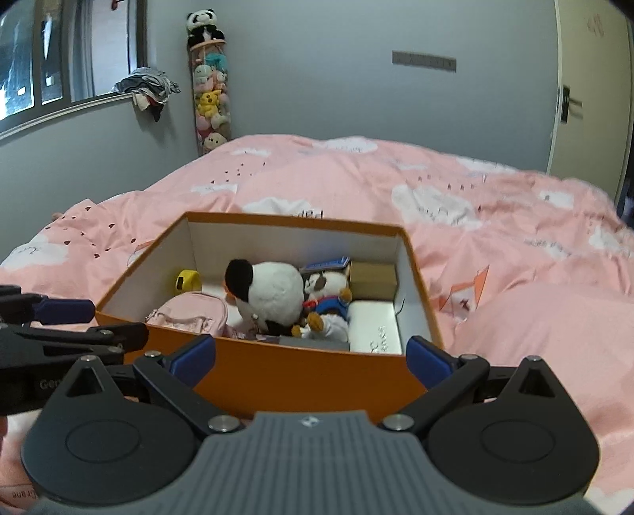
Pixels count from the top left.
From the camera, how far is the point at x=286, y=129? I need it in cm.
About 195.6 cm from the camera.
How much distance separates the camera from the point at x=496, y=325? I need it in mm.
That's 247 mm.
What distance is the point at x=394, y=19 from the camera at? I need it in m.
I'd estimate 1.345 m.
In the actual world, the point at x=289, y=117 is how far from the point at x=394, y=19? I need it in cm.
My estimate is 103.7 cm.
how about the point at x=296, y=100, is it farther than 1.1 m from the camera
yes
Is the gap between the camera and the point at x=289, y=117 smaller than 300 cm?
yes
